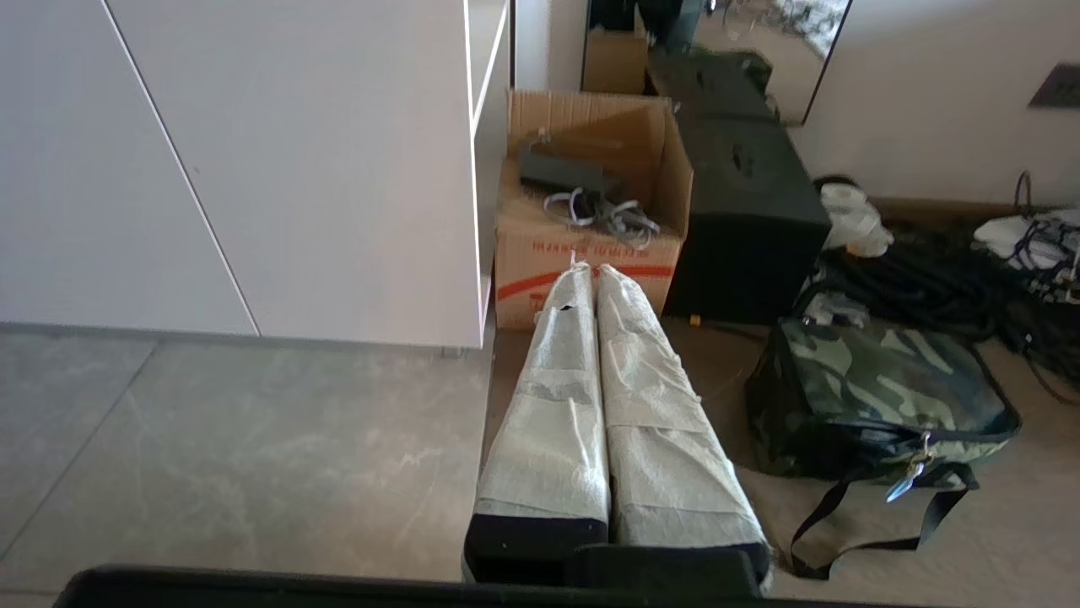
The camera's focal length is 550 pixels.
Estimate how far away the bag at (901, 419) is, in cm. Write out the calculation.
Physical size ≈ 34.8 cm
Endpoints: (761, 463), (999, 389)
Size in pixels = sqrt((999 - 761)^2 + (463 - 389)^2) = 249 px
Depth = focal length * physical size / size in pixels = 550 * 34.8 / 249 = 76.9 cm
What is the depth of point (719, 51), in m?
1.116
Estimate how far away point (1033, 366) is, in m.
1.037
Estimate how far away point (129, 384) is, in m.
0.916
